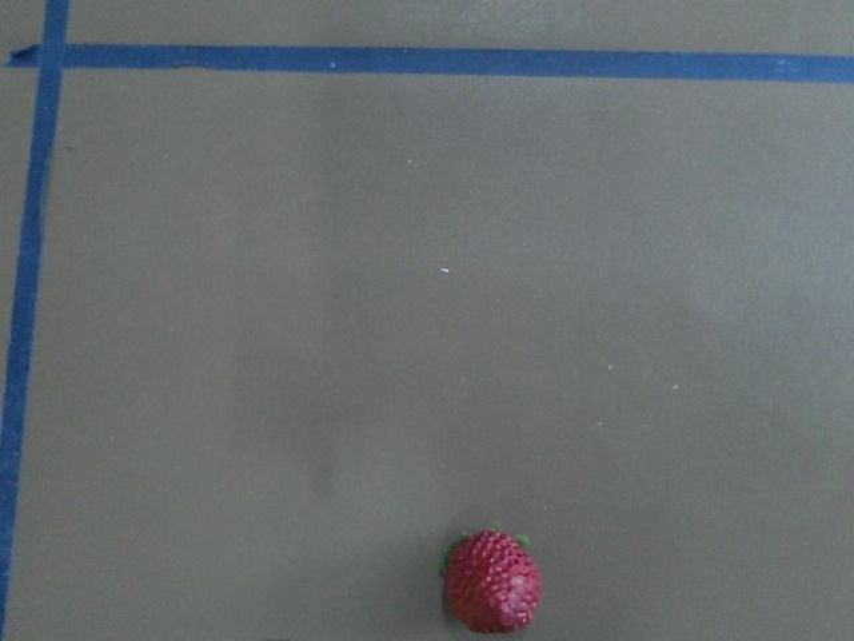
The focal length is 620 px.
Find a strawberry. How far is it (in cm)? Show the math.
Position in the image: (494, 580)
Opposite edges: (443, 582), (539, 582)
Size in pixels = 539 - 443 = 96 px
True size ≈ 3.1 cm
Distance = focal length * true size / size in pixels = 620 * 3.1 / 96 = 20.0 cm
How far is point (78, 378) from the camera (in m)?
0.23
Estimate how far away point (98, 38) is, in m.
0.24
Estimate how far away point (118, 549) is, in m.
0.23
